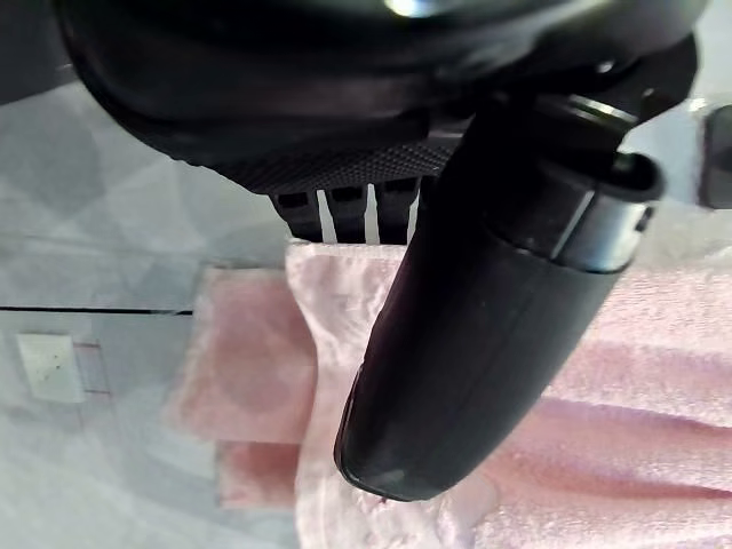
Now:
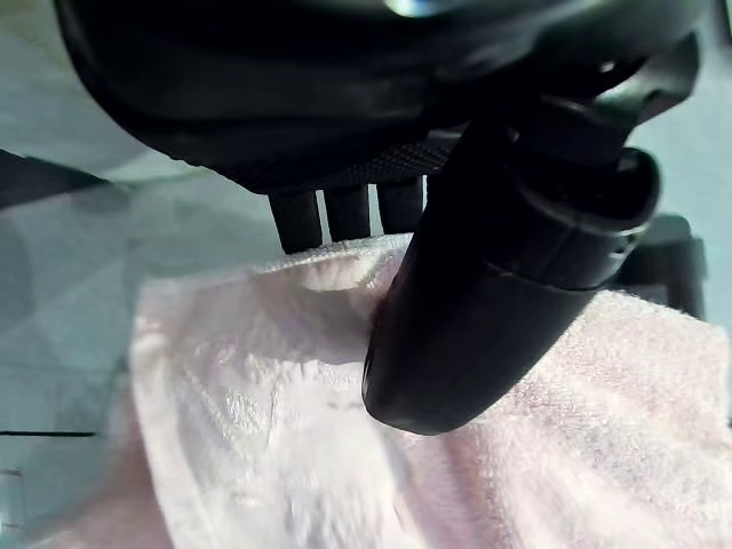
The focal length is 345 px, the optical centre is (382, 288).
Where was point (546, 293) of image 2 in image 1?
on the gripper
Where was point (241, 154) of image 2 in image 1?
on the gripper
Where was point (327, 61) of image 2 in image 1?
on the gripper
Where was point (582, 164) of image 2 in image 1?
on the gripper
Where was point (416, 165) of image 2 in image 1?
on the gripper
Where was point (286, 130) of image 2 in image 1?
on the gripper
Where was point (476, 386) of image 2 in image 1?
on the gripper
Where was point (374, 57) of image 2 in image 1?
on the gripper
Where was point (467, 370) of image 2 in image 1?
on the gripper
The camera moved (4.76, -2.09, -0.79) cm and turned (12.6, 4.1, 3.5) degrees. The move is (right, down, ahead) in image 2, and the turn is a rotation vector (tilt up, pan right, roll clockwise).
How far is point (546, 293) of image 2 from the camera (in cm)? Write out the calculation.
Same point in image 1: it moves with the camera, so can't triangulate
Estimated depth ≈ 5.2 cm
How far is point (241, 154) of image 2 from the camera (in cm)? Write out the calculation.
Same point in image 1: it moves with the camera, so can't triangulate
Estimated depth ≈ 7.7 cm
